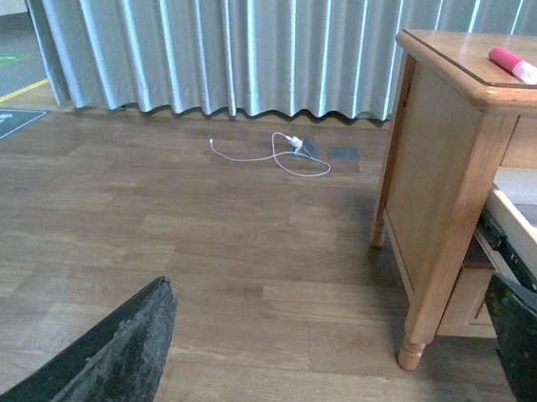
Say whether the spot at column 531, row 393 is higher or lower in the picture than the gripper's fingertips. Lower.
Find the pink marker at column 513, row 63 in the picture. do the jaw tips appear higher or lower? Lower.
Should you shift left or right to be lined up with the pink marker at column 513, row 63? Right.
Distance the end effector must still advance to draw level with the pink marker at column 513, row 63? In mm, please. Approximately 364 mm.
